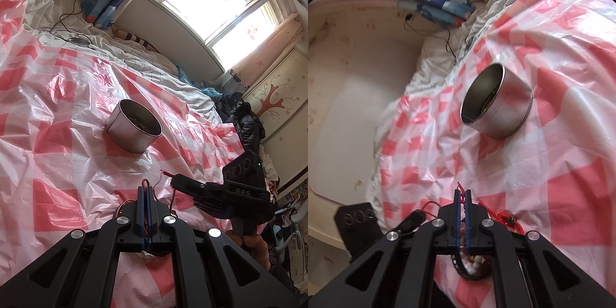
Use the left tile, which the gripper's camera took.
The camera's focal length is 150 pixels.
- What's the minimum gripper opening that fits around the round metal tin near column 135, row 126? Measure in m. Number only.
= 0.090
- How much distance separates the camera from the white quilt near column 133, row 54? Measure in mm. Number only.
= 699
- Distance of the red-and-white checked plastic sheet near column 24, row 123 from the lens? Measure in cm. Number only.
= 14.6
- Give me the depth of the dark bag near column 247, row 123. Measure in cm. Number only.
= 86.9
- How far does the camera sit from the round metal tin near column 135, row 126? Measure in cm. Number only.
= 22.5
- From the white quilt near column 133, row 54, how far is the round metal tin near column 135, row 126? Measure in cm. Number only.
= 71.1
